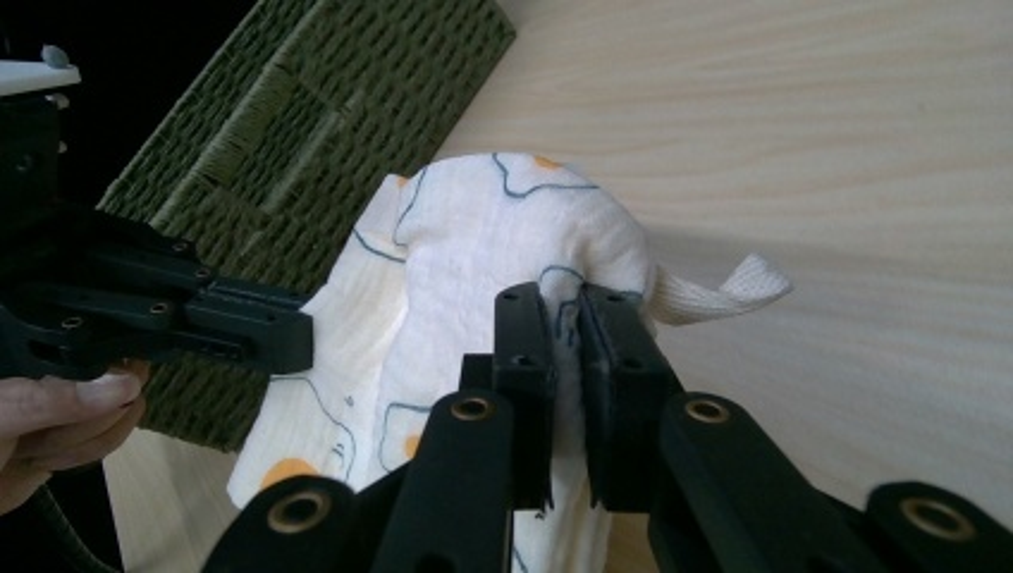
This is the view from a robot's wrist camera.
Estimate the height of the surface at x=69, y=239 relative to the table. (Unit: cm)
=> 15.8 cm
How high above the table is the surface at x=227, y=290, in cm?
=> 11.6 cm
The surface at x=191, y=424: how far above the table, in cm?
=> 4.2 cm
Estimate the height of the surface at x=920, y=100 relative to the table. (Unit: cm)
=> 0.0 cm
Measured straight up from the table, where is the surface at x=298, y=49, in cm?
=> 11.6 cm
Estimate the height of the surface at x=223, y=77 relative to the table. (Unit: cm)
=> 11.0 cm
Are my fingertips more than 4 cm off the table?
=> yes
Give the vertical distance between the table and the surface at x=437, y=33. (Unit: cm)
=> 5.2 cm
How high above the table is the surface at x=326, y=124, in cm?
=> 7.7 cm
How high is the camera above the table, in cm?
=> 17.7 cm
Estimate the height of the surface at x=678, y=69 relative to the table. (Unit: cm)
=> 0.0 cm
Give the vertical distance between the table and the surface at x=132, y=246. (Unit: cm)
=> 14.0 cm
